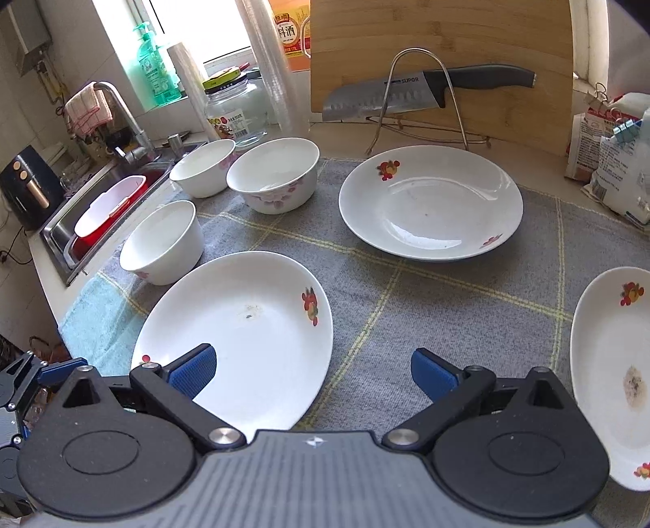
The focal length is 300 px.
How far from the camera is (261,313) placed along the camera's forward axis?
0.26 m

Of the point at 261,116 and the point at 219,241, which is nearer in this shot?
the point at 219,241

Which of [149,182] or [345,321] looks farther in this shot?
[149,182]

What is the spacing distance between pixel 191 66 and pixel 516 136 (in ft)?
1.88

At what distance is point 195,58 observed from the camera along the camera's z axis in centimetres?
44.8

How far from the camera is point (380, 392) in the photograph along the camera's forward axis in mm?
193

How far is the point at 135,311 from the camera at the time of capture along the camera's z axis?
0.31m

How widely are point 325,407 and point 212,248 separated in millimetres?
224

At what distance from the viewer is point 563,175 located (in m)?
0.28

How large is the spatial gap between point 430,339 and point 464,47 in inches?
12.48

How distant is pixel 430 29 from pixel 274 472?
0.41 meters

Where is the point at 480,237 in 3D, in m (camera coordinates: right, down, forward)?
(0.152, -0.036, 0.244)

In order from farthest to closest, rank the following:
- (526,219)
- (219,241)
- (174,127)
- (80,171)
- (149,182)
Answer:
(80,171) > (174,127) > (149,182) > (219,241) > (526,219)

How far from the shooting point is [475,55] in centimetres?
23.1

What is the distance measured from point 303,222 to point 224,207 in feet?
0.42

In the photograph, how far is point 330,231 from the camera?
0.31 meters

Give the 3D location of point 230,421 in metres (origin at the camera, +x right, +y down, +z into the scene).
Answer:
(-0.062, 0.107, 0.199)

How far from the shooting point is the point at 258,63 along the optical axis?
0.38 meters

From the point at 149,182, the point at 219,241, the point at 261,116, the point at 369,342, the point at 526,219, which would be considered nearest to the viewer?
the point at 369,342

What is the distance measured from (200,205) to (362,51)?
1.041ft

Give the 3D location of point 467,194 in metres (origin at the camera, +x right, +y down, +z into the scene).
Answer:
(0.163, -0.087, 0.283)

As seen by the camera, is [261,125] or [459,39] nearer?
[459,39]

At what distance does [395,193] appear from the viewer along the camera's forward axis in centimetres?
31.4
